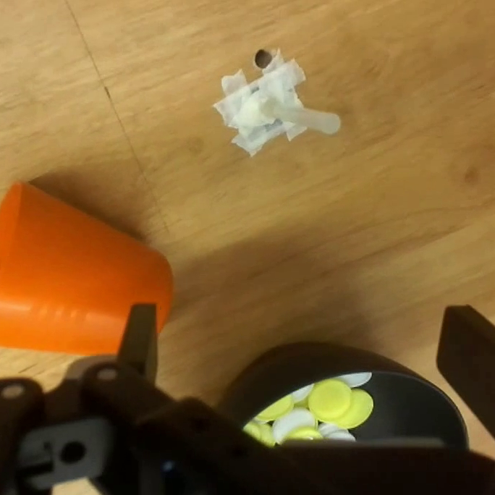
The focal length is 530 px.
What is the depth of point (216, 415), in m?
0.10
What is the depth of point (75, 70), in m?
0.25
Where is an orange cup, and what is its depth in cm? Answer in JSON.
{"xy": [64, 273], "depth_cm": 21.5}
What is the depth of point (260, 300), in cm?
32.5
